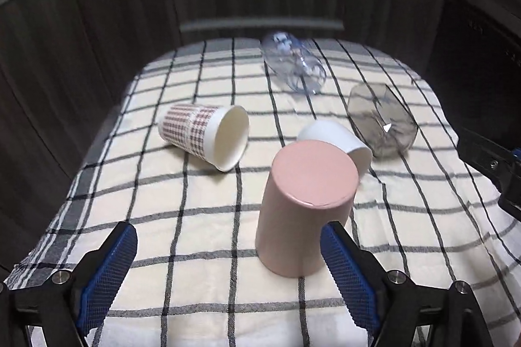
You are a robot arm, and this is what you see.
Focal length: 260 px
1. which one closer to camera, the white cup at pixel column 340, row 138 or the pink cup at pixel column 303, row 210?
The pink cup.
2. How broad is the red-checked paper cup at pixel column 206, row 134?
0.061 meters.
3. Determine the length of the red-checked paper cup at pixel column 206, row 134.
0.104 meters.
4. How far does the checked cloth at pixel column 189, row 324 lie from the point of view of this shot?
0.184 meters.
